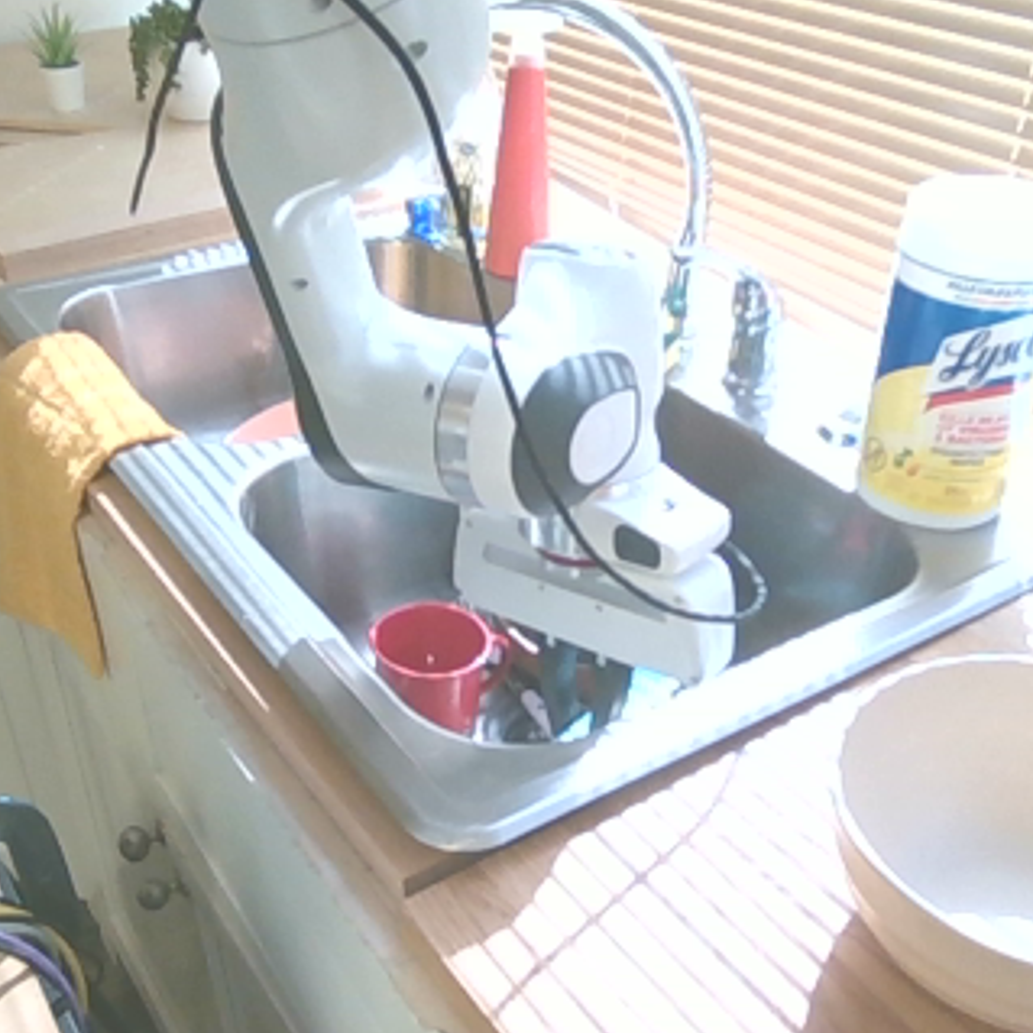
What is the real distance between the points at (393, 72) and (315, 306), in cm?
18.5
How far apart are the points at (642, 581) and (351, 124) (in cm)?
34.4
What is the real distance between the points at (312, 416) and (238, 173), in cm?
15.7
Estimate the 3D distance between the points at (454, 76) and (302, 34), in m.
0.06
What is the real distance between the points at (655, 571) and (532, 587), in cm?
11.4
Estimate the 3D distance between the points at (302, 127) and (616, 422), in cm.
24.2
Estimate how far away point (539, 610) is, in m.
0.83
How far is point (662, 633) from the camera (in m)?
0.77
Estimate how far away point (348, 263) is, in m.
0.65
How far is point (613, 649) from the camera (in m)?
0.80
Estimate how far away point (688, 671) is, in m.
0.76
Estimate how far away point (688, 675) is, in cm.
76.6
